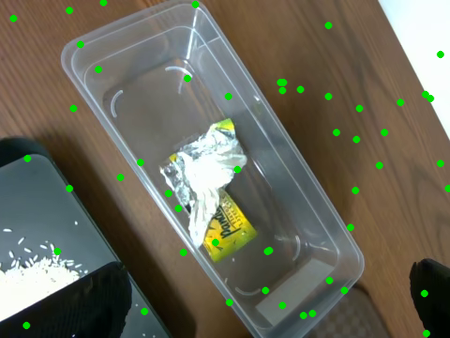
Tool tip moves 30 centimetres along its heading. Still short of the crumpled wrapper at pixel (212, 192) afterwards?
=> no
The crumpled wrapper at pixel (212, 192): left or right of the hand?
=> left
